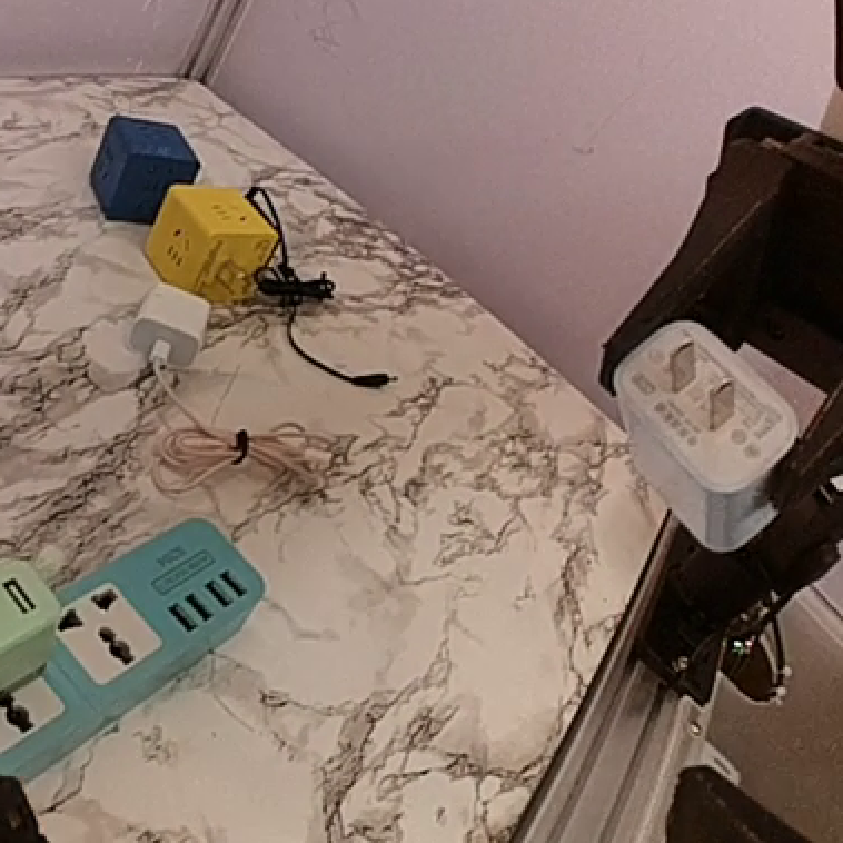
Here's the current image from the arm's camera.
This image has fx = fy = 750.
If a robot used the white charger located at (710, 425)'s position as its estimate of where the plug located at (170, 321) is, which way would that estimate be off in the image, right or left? right
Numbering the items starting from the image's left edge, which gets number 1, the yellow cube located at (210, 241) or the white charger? the yellow cube
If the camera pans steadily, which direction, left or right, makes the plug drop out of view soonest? right
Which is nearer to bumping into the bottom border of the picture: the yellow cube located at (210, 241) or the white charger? the white charger
